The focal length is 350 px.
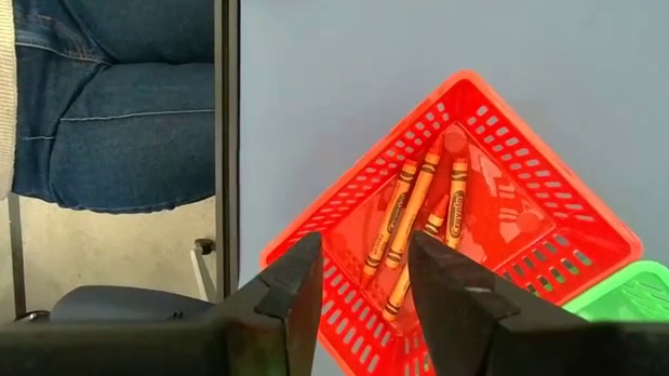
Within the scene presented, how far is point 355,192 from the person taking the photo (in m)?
0.21

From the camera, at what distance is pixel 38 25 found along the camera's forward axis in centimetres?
41.1

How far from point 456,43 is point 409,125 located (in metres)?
0.08

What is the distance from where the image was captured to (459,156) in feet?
0.71

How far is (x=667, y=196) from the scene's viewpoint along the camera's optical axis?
186 millimetres

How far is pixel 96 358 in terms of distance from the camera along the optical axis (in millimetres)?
35

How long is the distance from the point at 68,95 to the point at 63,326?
513 mm

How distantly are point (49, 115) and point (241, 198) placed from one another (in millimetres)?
331

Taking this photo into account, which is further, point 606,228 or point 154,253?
point 154,253

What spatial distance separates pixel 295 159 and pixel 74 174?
35.9 cm

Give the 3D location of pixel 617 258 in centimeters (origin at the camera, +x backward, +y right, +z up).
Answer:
(-15.0, 12.2, -3.1)

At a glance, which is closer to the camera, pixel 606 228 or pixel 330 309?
pixel 606 228

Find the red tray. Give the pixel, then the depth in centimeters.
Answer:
[580, 216], 16.7 centimeters

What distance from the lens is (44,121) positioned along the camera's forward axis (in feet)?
1.40

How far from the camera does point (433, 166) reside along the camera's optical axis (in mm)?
215

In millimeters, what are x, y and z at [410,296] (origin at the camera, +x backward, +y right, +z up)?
(-235, 51, -73)

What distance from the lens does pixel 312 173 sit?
0.825 ft

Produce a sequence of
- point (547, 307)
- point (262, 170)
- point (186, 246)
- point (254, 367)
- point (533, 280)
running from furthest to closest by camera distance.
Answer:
point (186, 246)
point (262, 170)
point (533, 280)
point (547, 307)
point (254, 367)
